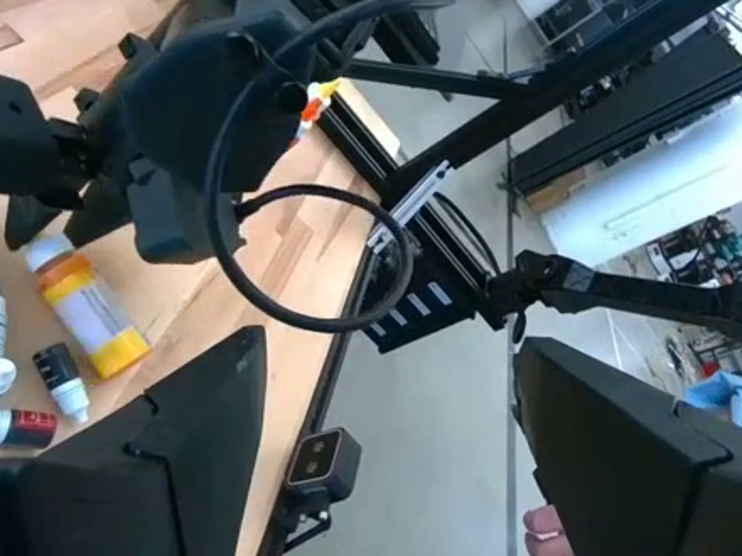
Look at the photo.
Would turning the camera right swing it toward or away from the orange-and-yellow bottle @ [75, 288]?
Away from
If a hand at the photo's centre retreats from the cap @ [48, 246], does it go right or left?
Right
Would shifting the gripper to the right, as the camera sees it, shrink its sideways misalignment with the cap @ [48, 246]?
No
